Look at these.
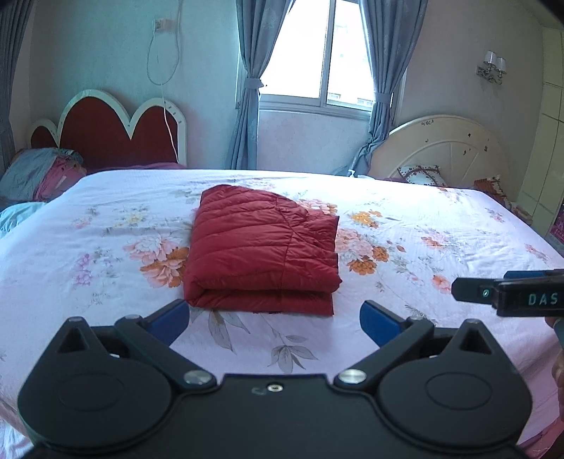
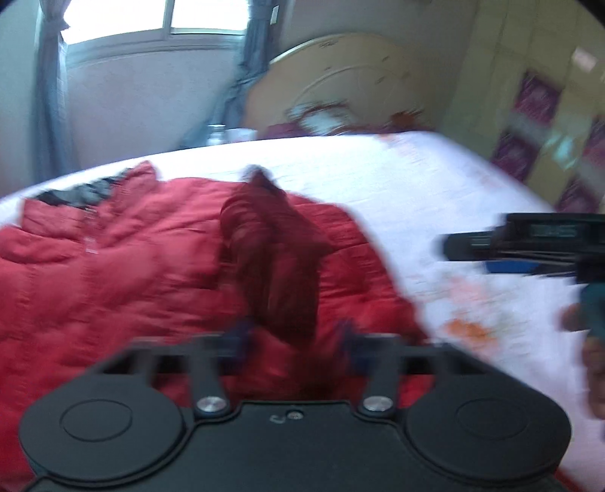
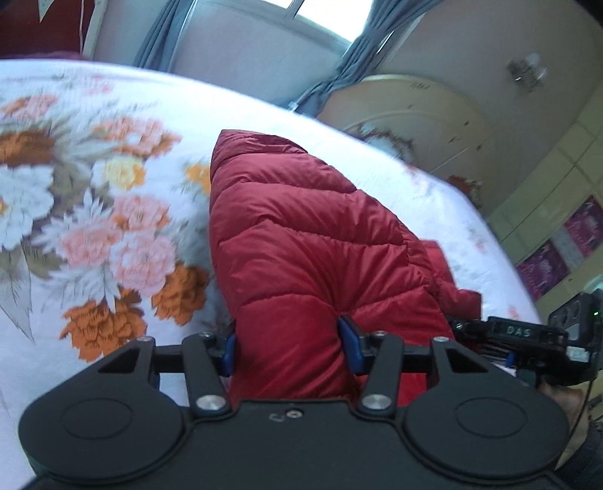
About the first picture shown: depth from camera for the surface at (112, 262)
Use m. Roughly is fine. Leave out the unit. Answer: 0.4
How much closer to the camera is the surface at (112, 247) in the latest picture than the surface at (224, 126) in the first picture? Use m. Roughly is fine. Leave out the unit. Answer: 1.4
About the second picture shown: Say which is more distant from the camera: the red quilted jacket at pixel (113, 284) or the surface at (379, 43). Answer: surface at (379, 43)
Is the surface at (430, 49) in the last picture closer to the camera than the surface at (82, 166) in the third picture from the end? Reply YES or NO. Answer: YES
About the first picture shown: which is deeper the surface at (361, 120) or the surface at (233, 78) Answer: surface at (361, 120)
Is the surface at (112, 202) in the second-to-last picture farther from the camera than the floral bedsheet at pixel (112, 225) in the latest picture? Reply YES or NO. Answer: YES
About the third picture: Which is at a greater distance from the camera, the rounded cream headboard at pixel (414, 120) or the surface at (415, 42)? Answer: rounded cream headboard at pixel (414, 120)
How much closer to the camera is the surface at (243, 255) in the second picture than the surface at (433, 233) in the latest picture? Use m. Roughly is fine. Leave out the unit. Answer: 0.4
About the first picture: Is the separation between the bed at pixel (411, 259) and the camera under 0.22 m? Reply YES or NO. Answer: NO
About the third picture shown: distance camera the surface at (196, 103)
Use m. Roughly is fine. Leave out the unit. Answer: 0.4
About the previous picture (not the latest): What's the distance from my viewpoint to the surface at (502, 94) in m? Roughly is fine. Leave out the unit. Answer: 1.6
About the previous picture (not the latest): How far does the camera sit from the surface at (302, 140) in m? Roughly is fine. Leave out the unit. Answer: 0.5
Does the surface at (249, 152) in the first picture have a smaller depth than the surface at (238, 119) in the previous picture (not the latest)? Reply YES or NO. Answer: NO
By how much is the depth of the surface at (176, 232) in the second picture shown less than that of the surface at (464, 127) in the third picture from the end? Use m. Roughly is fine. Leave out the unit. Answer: 1.4
